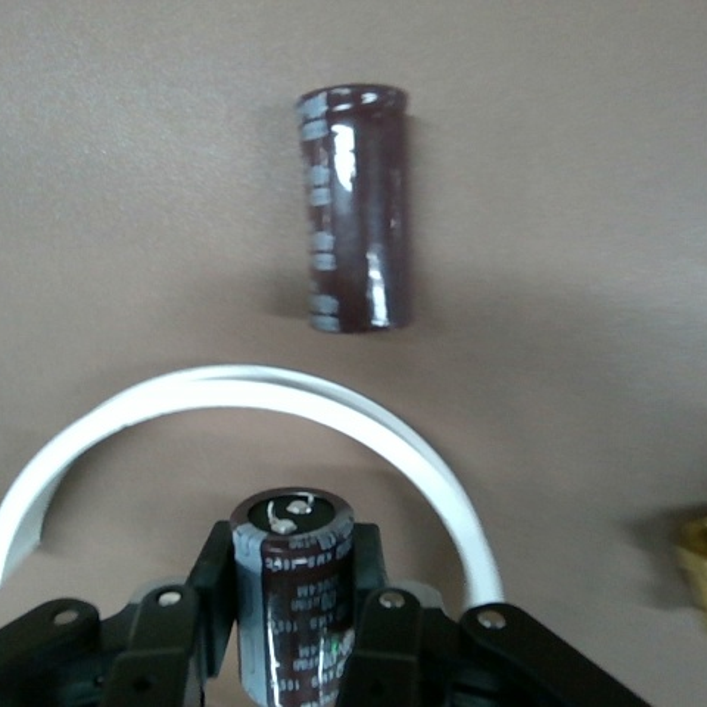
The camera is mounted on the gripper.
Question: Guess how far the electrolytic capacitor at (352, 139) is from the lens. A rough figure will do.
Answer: roughly 0.14 meters

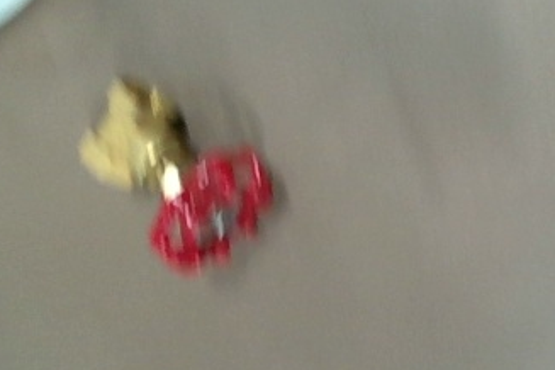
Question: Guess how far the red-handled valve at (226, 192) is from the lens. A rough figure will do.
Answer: roughly 0.23 meters

